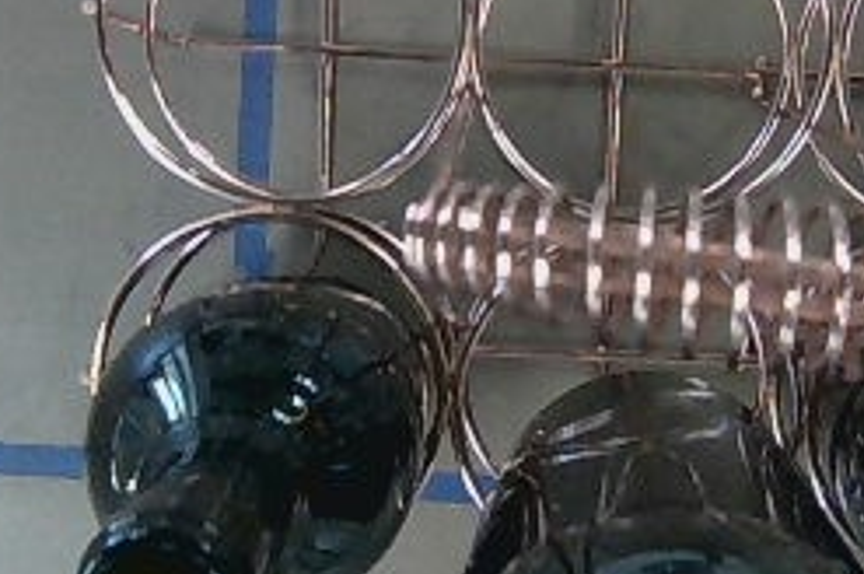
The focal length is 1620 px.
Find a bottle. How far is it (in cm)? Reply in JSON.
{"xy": [257, 449], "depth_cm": 30.4}
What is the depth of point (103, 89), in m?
0.488
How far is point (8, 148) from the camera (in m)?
0.489
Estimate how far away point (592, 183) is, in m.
0.496
